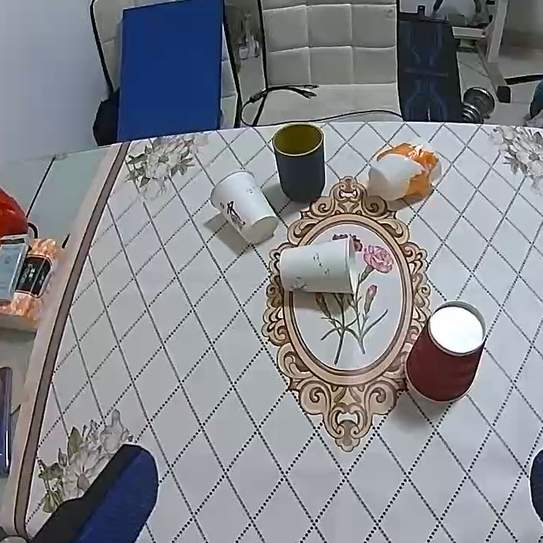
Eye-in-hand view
> Which way do you tap the red paper cup @ (x=444, y=351), left or right in this view, to open the gap between it and the white paper cup @ (x=320, y=265)?
right
> Which would survive longer if the image were gradually cropped from the right: the red paper cup @ (x=444, y=351) or the white paper cup @ (x=320, y=265)?
the white paper cup
